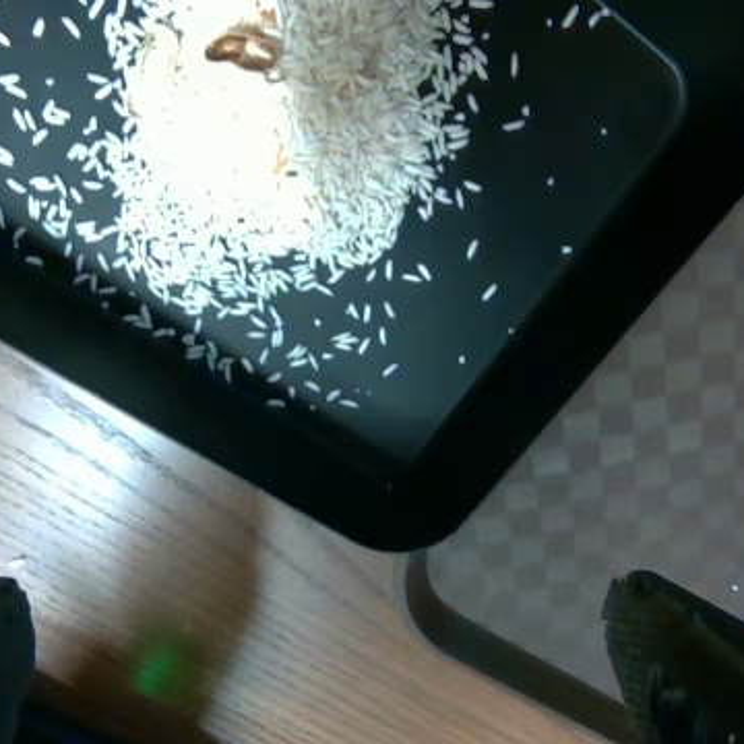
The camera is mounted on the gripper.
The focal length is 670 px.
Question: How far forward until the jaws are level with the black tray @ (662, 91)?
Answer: ~0.154 m

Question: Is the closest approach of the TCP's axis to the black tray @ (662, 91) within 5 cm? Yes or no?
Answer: no

